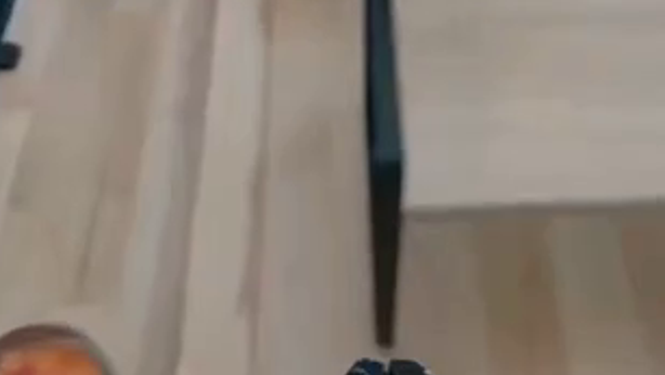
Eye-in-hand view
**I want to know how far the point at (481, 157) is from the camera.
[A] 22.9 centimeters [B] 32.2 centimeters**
[B]

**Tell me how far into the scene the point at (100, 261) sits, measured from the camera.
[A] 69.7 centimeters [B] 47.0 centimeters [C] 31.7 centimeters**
[B]

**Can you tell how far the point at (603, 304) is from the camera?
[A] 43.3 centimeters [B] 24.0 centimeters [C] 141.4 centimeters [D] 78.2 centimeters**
[A]

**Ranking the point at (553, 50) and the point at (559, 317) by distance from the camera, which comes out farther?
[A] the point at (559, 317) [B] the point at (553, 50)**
[A]

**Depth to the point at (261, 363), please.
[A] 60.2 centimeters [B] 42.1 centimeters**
[B]

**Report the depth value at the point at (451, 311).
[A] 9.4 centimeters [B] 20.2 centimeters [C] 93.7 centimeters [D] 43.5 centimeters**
[D]

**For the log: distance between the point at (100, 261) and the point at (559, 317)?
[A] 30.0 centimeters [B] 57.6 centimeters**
[A]

